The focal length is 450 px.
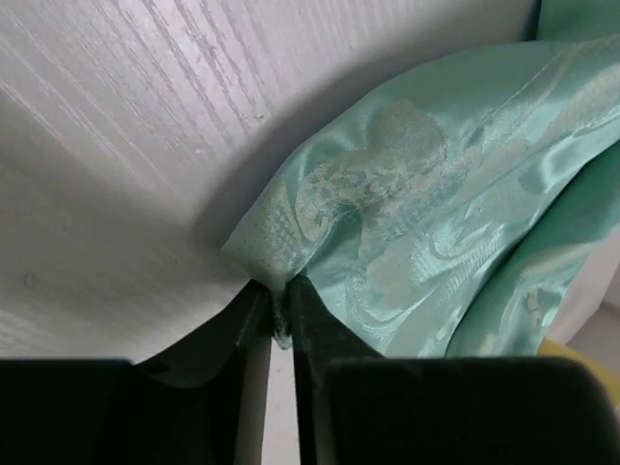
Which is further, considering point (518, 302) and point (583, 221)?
point (518, 302)

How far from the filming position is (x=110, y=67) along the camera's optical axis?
0.084 meters

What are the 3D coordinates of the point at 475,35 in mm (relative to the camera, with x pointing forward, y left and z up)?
(150, -55, 66)

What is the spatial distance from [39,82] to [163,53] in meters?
0.024

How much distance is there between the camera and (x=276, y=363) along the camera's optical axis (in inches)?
7.37

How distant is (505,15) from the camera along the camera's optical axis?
15.5 centimetres

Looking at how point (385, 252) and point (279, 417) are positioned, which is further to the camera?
point (279, 417)

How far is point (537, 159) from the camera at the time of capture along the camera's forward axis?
0.190 metres

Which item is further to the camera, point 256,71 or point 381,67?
point 381,67

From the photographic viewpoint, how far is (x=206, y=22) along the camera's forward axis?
91 millimetres

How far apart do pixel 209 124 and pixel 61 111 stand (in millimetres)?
32

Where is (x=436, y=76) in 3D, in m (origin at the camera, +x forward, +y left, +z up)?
(0.139, -0.039, 0.048)

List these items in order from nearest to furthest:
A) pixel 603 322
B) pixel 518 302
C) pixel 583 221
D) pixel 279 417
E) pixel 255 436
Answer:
pixel 255 436 < pixel 279 417 < pixel 583 221 < pixel 518 302 < pixel 603 322

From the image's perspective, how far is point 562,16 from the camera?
0.169 m

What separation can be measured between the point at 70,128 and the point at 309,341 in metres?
0.062

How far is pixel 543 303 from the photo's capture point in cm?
29.5

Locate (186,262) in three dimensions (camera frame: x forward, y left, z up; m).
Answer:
(0.124, 0.034, -0.008)

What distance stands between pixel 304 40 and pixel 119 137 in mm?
50

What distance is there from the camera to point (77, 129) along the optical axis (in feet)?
0.283

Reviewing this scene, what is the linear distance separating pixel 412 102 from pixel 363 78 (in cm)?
1.8

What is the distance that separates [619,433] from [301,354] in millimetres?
56

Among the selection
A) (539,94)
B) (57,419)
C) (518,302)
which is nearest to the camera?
(57,419)

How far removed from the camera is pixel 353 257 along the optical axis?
0.513 ft
